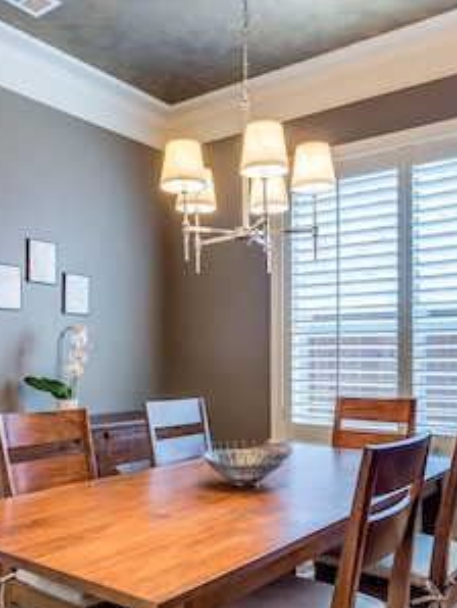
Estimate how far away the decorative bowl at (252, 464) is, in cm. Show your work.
Edges: (203, 459), (291, 449)
Physical span ~ 29.2 cm
Span in pixels = sqrt((291 - 203)**2 + (459 - 449)**2) = 89 px
Focal length ~ 610 px
Distance from the camera = focal length * physical span / span in pixels = 610 * 29.2 / 89 = 200.1 cm
